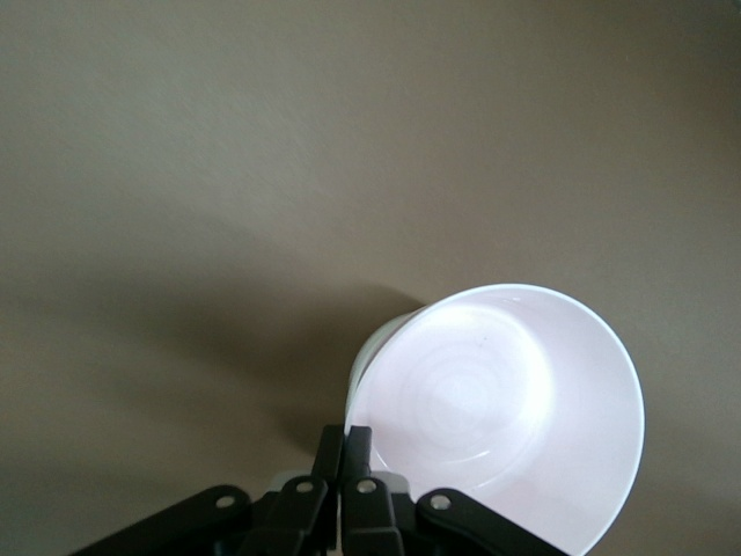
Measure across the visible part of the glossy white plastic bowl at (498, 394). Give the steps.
Physical size ≈ 15.5 cm
Edges: (361, 351), (640, 450)
Apparent size = √((640 - 361)² + (450 - 351)²) = 296 px
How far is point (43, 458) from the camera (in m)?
0.25
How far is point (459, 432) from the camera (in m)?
0.21
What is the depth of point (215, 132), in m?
0.25
